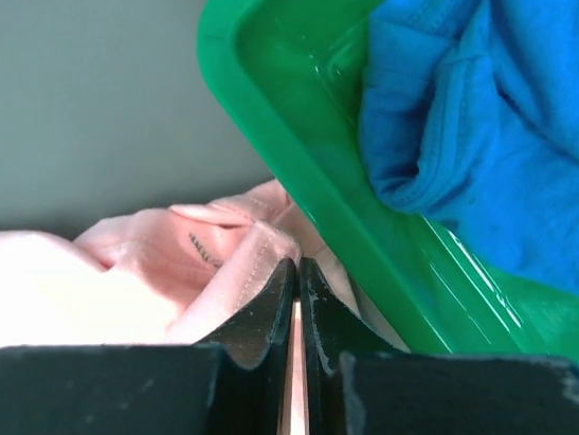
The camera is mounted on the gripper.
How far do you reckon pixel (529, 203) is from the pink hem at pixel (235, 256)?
Straight line: 108 millimeters.
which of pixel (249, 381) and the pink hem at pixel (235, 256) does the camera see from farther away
The pink hem at pixel (235, 256) is farther.
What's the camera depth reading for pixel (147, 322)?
Approximately 184 millimeters.
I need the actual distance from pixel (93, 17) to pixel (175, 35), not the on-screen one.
About 42 millimeters, straight-line.
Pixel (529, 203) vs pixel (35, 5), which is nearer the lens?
Pixel (529, 203).
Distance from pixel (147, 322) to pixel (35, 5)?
It's about 155 millimeters.
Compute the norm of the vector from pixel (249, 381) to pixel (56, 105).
approx 205 millimeters
